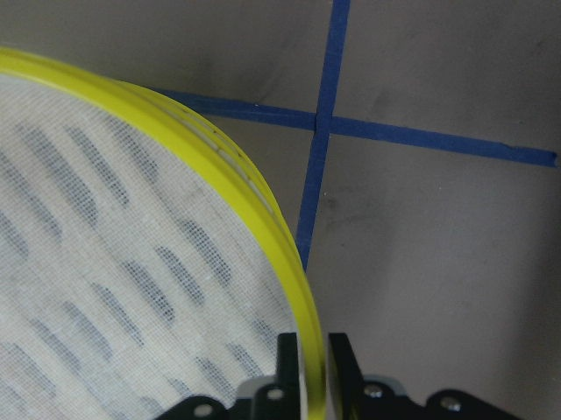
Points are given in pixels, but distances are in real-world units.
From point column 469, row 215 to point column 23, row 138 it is 24.4 centimeters.
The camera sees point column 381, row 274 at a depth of 26.1 centimeters.
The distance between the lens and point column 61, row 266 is 17.0 centimeters.
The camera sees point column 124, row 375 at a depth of 17.8 centimeters.
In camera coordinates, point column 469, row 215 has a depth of 26.0 centimeters.
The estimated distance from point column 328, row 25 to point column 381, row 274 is 15.4 centimeters.
